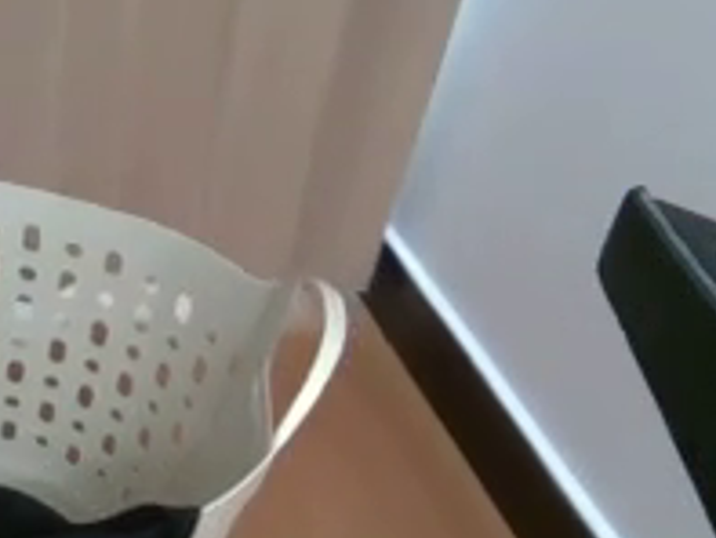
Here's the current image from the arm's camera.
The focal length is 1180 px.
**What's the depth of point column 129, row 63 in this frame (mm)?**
From the lens, point column 129, row 63 is about 1086 mm away.

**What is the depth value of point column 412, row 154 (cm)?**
Along the camera's viewing axis, point column 412, row 154 is 126.6 cm out.

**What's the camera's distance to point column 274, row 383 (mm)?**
Along the camera's viewing axis, point column 274, row 383 is 977 mm out.

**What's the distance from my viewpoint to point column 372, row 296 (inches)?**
From the lens, point column 372, row 296 is about 53.9 in away.

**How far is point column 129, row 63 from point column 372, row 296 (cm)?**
A straight line from point column 129, row 63 to point column 372, row 296 would be 42.4 cm long.

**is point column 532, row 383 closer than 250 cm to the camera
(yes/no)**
yes

